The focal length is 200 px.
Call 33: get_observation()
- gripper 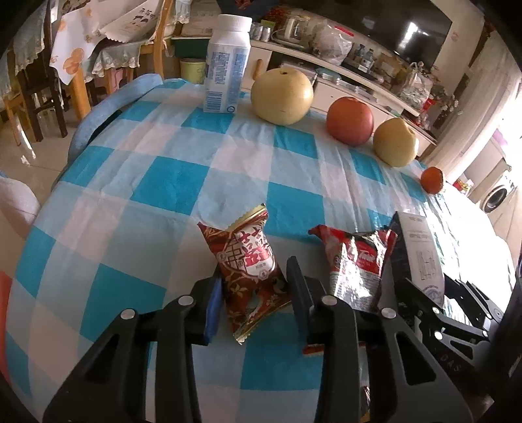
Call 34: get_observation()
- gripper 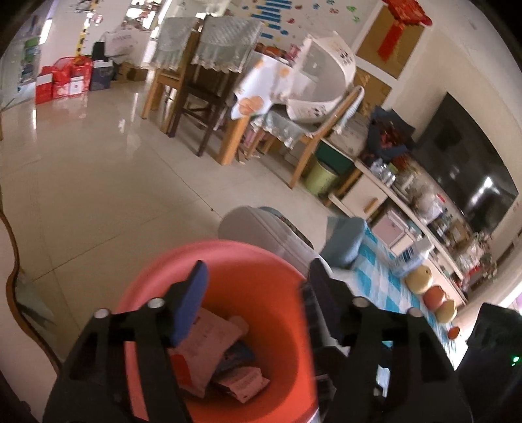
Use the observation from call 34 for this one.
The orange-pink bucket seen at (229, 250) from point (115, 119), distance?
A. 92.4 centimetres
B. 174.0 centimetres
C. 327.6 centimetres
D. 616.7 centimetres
B
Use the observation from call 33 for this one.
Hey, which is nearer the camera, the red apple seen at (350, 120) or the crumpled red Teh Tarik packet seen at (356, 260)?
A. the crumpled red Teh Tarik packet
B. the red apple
A
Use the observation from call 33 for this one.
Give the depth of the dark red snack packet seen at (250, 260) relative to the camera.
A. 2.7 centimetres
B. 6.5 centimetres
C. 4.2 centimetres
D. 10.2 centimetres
D
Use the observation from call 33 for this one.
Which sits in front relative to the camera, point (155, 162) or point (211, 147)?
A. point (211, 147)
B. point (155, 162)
B
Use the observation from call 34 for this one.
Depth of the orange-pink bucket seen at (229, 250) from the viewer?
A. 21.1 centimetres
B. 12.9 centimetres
A
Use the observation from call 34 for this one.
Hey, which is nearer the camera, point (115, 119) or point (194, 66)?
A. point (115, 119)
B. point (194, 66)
B
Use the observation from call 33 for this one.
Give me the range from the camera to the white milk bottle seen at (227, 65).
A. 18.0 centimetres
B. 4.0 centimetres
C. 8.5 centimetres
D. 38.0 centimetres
A
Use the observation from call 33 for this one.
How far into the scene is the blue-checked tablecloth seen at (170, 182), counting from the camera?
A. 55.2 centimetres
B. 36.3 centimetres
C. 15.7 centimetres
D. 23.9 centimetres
C
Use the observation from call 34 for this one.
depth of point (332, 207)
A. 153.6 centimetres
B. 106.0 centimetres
A
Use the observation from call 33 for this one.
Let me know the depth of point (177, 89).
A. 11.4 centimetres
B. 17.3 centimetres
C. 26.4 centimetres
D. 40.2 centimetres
C
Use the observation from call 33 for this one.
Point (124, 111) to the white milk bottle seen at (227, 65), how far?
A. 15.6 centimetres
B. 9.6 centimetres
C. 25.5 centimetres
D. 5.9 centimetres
A
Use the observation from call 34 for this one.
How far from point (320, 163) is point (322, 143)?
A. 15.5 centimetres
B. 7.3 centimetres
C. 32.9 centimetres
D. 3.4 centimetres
A
